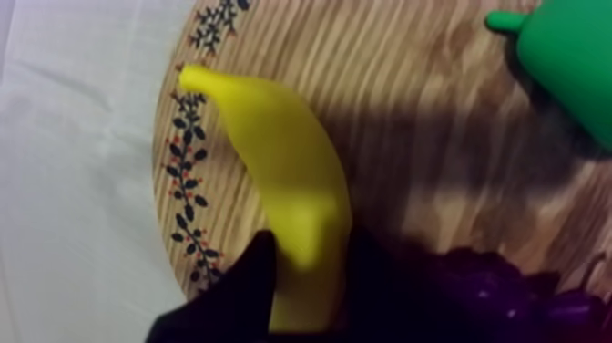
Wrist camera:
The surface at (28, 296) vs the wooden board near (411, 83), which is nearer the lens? wooden board near (411, 83)
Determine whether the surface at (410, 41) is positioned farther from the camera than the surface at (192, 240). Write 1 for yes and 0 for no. 0
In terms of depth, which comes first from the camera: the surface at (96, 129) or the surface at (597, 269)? surface at (597, 269)
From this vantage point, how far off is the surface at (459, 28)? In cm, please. 13.7
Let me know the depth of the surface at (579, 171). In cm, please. 12.6
